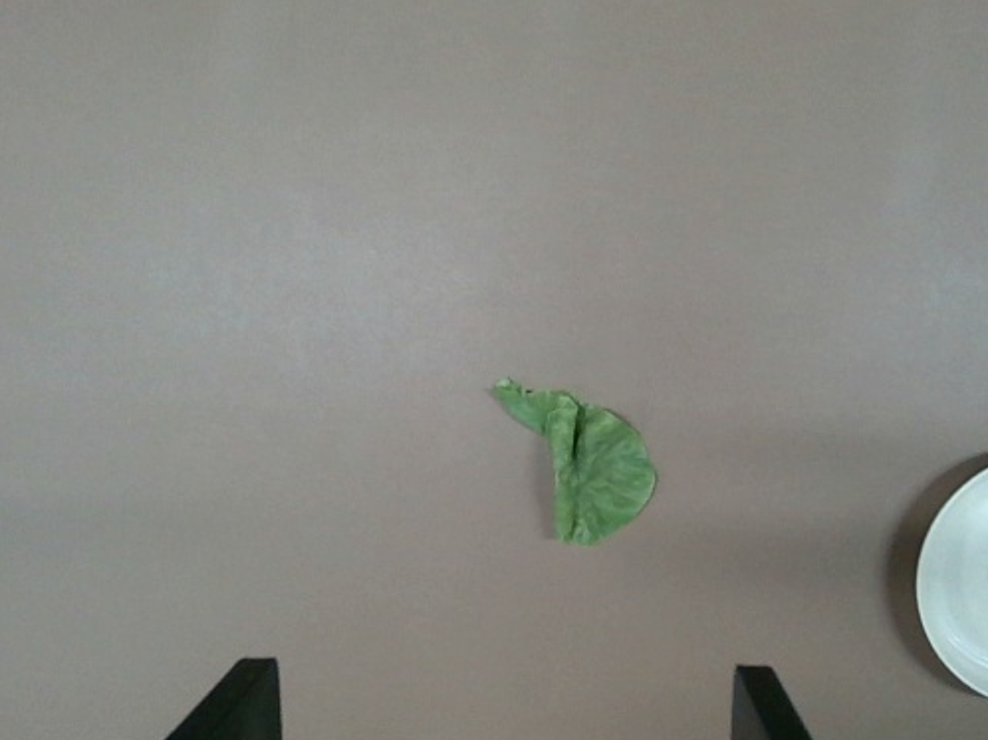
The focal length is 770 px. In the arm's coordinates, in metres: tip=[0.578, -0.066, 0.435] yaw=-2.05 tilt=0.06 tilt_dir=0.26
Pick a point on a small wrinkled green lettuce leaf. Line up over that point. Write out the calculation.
Small wrinkled green lettuce leaf: pixel (604, 475)
Going straight down, the gripper lands at: (566, 469)
Gap right in the picture ≈ 0.029 m
Gap up in the picture ≈ -0.004 m
Picture right, in the arm's axes = (cos(yaw), sin(yaw)) = (cos(-2.05), sin(-2.05)) = (-0.461, -0.887)
Picture up, in the arm's axes = (-sin(yaw), cos(yaw)) = (0.887, -0.461)
Move = gap right × picture right + gap up × picture up = 0.029 × (-0.461, -0.887) + (-0.004) × (0.887, -0.461) = (-0.017, -0.024) m
Goal = tip + move = (0.578, -0.066) + (-0.017, -0.024) = (0.561, -0.090) m
Distance to move = √((-0.017)² + (-0.024)²) = 0.029 m
Already lined up (within 0.02 m)? 0.029 ≥ 0.02, so no
